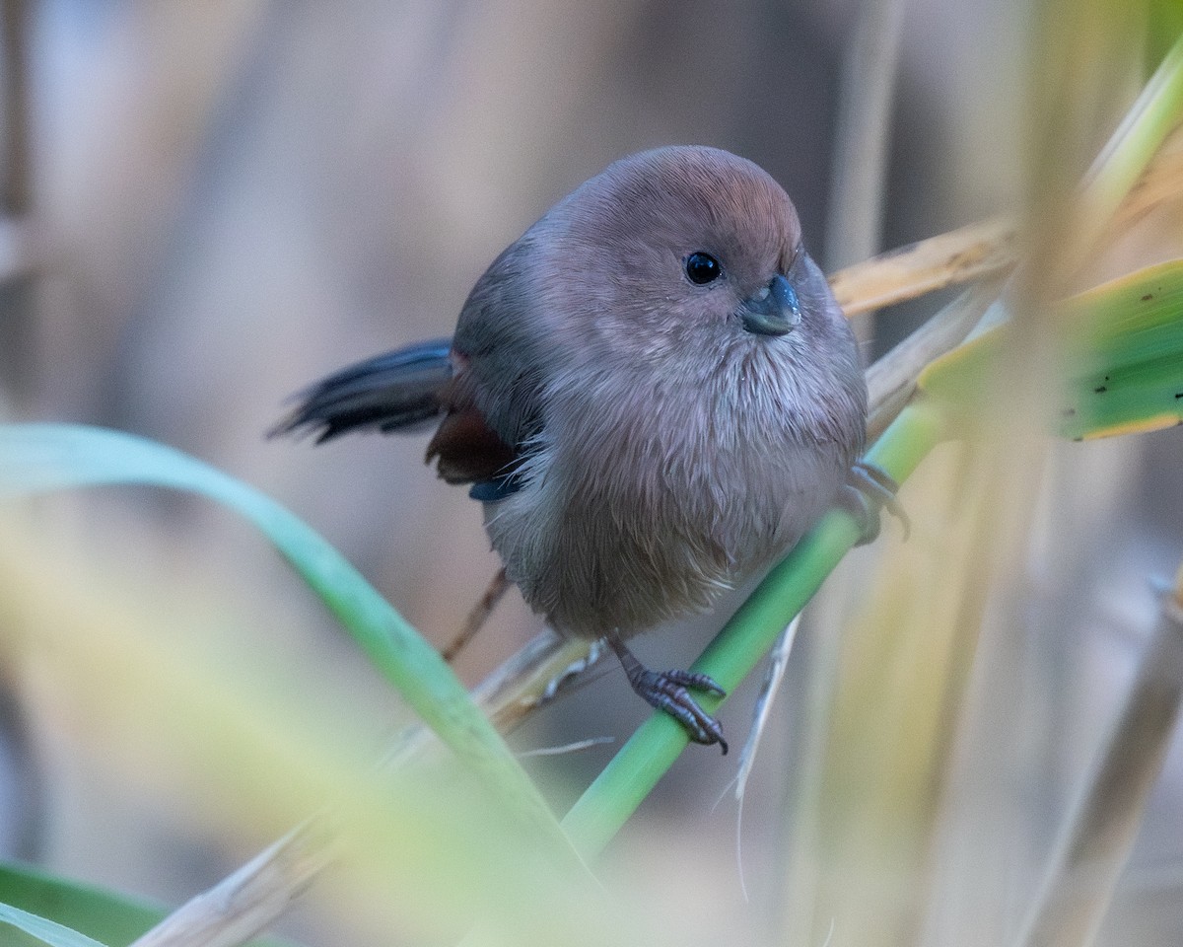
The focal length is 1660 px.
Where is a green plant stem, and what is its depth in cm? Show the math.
Position in the image: (744, 640)
Endpoints: (574, 842), (936, 409)
Span in the image = √((936 - 574)² + (842 - 409)²) = 564 px
Physical span ≈ 6.3 cm
Depth = focal length · physical span / span in the image = 1660 · 6.3 / 564 = 18.5 cm
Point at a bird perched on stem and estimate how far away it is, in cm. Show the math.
Position in the image: (635, 402)
Endpoints: (526, 602), (763, 171)
Span in the image = √((763 - 526)² + (602 - 171)²) = 492 px
Physical span ≈ 6.6 cm
Depth = focal length · physical span / span in the image = 1660 · 6.6 / 492 = 22.3 cm
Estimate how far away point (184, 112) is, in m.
0.317
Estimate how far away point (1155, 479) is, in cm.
27.1
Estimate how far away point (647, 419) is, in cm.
22.0
